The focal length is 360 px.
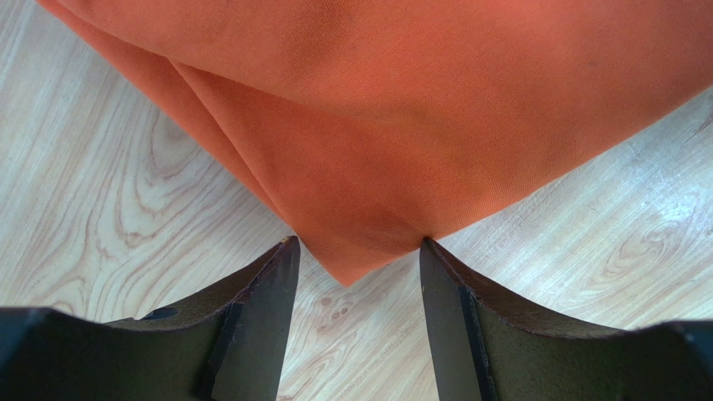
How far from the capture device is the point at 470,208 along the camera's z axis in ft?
0.503

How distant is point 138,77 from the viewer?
126 mm

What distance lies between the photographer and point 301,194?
0.149 m

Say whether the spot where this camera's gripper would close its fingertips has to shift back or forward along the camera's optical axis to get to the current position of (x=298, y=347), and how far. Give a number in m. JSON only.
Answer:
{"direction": "forward", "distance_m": 0.047}

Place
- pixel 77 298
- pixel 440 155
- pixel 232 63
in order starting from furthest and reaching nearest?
pixel 77 298 > pixel 440 155 > pixel 232 63

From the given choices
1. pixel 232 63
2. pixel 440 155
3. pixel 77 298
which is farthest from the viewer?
pixel 77 298

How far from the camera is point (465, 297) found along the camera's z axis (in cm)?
8.8

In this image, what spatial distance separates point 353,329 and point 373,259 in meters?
0.053

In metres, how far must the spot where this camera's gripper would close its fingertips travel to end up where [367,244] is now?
0.011

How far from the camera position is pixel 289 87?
125 mm

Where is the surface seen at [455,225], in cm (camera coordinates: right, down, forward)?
(4.1, 0.9, 15.8)

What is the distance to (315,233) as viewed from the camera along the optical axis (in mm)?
155

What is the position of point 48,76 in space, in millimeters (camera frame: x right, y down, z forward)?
(-112, -46, 128)

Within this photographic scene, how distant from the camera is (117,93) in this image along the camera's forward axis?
0.434 feet

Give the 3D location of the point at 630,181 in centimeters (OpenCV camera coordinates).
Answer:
(12.4, -1.0, 16.4)

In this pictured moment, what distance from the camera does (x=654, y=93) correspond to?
135 millimetres

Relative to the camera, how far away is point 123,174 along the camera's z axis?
146 mm

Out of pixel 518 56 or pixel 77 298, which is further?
pixel 77 298

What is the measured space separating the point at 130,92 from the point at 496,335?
144 millimetres

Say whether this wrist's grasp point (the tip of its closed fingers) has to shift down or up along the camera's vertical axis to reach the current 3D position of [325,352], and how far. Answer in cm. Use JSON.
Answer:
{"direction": "down", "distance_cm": 6.3}

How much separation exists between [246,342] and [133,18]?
10.2cm

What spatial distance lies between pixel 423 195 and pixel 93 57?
0.133 metres

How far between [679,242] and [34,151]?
29.6cm

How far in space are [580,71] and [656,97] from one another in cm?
3.2

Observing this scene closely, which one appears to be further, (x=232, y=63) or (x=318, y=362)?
(x=318, y=362)

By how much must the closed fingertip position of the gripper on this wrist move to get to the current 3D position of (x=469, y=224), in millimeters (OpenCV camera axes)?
(48, -10, 9)
